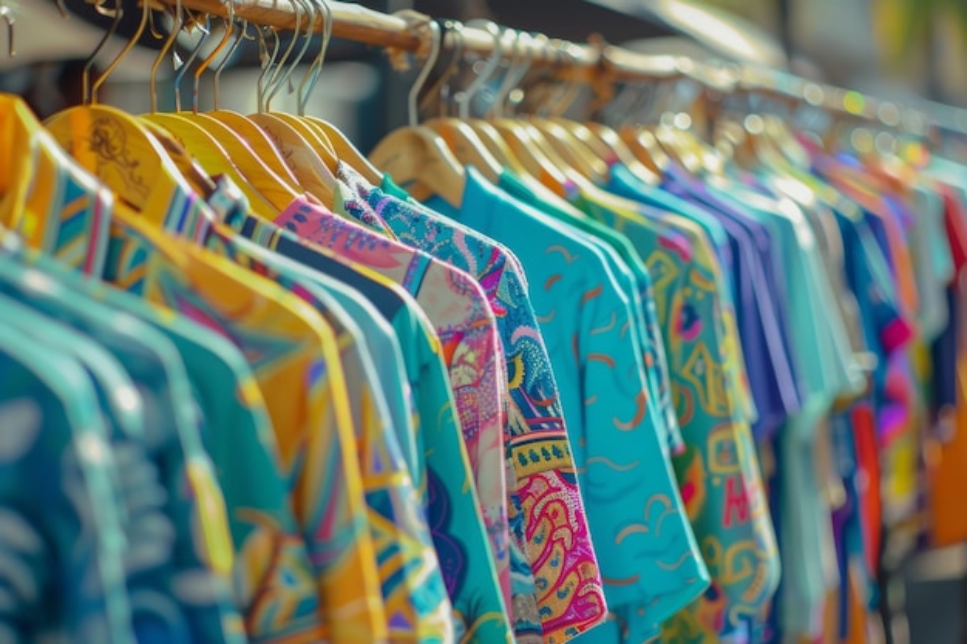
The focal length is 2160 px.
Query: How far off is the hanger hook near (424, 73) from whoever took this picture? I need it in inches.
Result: 61.1 inches, roughly.
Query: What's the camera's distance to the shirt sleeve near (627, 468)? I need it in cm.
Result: Close to 143.8 centimeters.
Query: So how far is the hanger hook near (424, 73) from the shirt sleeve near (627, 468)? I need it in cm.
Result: Roughly 33.0 centimeters in a straight line.
